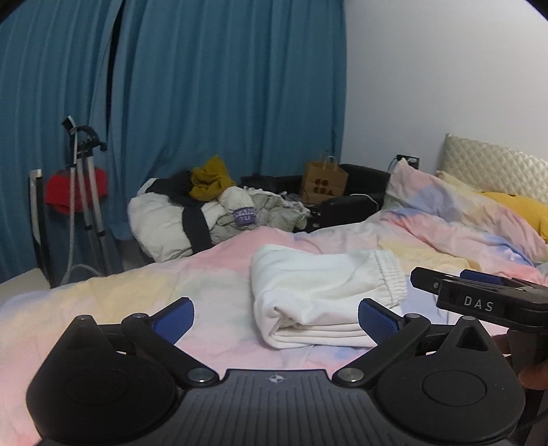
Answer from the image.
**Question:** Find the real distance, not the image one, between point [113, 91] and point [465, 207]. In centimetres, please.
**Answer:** 205.7

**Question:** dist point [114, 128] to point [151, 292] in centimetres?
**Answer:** 130.5

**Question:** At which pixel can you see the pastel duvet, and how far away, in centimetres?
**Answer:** [137, 302], 50.8 centimetres

